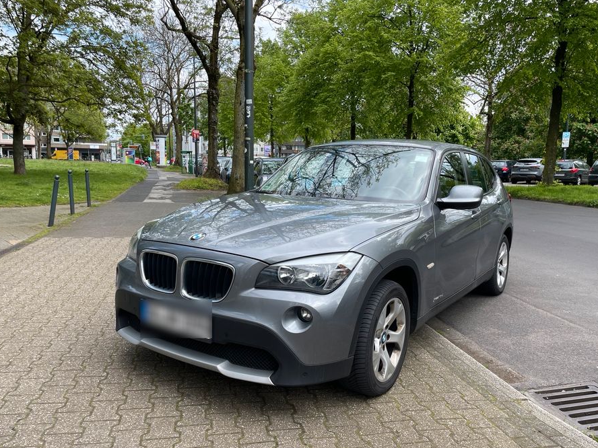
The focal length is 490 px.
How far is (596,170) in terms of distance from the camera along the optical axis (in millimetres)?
29206

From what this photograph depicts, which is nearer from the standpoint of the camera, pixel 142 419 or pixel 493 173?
pixel 142 419

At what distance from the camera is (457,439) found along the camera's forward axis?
8.77 feet

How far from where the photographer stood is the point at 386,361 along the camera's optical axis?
3119 mm

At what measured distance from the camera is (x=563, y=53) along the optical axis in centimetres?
1855

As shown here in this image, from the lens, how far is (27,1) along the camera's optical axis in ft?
62.0

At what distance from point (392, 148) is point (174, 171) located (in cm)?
4323

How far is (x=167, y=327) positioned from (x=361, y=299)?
117 cm

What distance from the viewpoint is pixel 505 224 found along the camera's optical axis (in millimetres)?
5487

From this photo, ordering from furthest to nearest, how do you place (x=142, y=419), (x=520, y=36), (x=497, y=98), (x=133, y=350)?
(x=497, y=98) → (x=520, y=36) → (x=133, y=350) → (x=142, y=419)

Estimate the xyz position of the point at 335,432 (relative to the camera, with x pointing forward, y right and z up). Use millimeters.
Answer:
(2716, 200, -1154)

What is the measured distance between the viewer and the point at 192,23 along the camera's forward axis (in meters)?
24.8

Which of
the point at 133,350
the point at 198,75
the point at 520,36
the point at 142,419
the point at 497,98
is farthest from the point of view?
the point at 198,75

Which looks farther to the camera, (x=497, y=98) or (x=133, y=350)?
(x=497, y=98)

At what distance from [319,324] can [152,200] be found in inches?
567

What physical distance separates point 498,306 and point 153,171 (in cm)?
4468

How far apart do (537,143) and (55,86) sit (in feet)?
148

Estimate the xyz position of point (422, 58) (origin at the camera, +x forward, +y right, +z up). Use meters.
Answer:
(19.65, 4.94, 6.61)

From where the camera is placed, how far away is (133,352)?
372 cm

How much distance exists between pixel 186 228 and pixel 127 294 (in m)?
0.57

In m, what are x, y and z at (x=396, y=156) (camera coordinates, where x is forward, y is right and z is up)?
(4.30, 0.85, 0.59)

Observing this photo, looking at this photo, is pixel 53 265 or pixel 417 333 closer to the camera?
pixel 417 333

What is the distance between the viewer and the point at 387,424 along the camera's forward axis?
280 cm
